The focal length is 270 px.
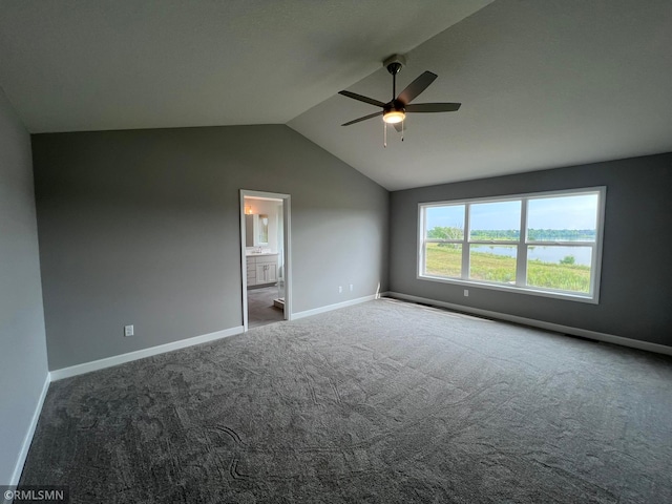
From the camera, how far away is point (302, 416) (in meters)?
2.15

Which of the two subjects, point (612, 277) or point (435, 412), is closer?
point (435, 412)

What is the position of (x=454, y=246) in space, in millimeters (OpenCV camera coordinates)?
(2337, -114, 5320)

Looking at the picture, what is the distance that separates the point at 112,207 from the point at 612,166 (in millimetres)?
6162

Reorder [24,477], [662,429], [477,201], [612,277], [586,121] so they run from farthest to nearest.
[477,201]
[612,277]
[586,121]
[662,429]
[24,477]

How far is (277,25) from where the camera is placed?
1654 mm

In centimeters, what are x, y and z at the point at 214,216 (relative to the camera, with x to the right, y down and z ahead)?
(-164, -48, 363)

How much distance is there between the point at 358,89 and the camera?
308cm

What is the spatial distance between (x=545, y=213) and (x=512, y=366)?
8.58 ft

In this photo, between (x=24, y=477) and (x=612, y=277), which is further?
(x=612, y=277)

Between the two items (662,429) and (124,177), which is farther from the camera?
(124,177)

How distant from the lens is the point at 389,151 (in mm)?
4406

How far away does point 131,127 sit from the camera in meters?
2.94

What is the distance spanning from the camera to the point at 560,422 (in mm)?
2094

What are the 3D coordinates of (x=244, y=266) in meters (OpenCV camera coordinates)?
(-1.34, 0.21, 3.91)

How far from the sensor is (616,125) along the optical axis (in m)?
2.89

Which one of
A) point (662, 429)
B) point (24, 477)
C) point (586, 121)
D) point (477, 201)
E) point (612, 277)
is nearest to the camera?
point (24, 477)

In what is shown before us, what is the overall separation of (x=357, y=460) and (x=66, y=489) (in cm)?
168

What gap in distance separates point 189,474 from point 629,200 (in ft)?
17.7

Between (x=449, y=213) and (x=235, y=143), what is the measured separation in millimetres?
4071

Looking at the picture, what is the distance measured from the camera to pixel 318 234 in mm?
4820

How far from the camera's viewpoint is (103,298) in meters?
2.90

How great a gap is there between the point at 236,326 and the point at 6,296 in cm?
247
